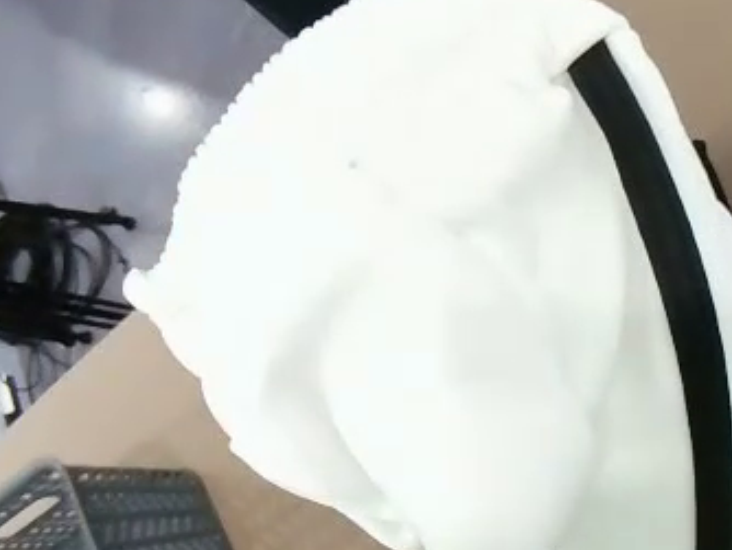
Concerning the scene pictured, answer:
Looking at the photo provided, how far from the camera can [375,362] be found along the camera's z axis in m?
0.12

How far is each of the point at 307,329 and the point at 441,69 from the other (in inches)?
1.96

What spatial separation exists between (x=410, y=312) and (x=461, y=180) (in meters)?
0.02

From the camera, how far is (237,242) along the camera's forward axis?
12.7 cm

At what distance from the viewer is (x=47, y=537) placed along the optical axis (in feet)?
1.83

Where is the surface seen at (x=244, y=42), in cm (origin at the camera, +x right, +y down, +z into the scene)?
(-28.3, -52.3, 173.7)

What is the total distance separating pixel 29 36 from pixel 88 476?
82.34 inches

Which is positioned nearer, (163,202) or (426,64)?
(426,64)

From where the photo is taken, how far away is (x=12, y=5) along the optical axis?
7.365ft

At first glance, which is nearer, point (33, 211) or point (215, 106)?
point (33, 211)

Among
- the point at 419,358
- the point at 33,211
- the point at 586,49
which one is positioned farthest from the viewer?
the point at 33,211

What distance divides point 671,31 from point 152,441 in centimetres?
44.5

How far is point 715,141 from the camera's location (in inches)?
15.66

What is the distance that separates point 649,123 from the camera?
5.43 inches

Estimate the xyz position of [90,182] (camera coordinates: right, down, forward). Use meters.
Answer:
(-0.695, -0.229, 1.911)

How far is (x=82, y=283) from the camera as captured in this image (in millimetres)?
1875

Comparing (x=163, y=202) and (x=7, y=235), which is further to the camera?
(x=7, y=235)

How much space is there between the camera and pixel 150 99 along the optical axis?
185.3 centimetres

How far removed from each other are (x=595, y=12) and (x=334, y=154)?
0.190ft

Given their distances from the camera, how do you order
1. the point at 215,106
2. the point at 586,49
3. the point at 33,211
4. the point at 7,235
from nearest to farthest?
the point at 586,49 → the point at 33,211 → the point at 215,106 → the point at 7,235

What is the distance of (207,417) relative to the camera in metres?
0.54

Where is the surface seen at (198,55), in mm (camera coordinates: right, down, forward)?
(-403, -512, 1799)
